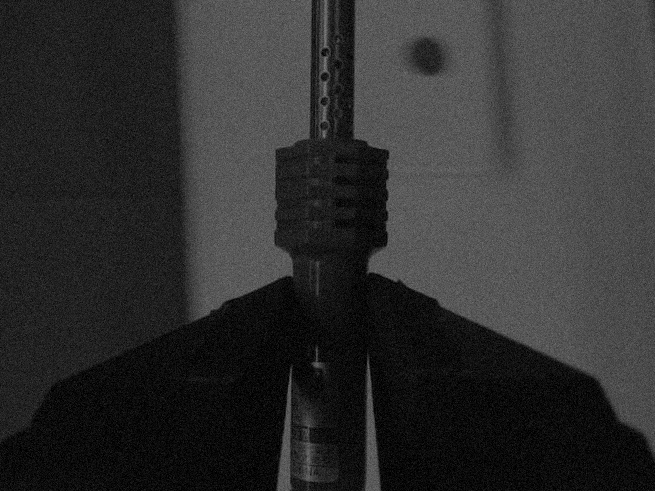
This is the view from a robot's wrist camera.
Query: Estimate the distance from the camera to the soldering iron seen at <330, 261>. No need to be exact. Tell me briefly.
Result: That's 128 millimetres.
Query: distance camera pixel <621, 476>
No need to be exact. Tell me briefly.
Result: 60 millimetres, roughly.
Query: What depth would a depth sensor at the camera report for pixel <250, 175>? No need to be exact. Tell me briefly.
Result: Depth: 339 millimetres.
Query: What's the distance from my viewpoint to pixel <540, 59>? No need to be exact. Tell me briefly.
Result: About 350 millimetres.
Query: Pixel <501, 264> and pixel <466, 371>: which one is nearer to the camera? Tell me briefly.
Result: I'd say pixel <466, 371>.
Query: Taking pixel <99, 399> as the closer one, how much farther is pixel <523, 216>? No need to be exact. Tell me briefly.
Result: Close to 269 millimetres.
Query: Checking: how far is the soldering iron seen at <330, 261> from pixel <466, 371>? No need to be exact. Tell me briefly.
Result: They're about 57 millimetres apart.
